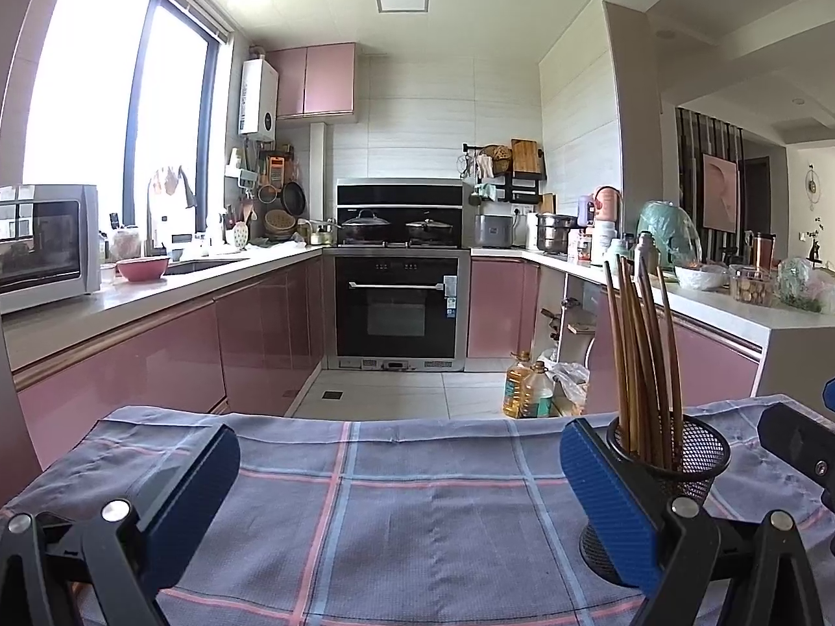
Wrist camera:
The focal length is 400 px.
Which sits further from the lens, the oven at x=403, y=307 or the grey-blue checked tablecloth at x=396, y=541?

I think the oven.

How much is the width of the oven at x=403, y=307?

Something like 83.0 cm.

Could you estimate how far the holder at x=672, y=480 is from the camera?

It's about 16.6 cm away.

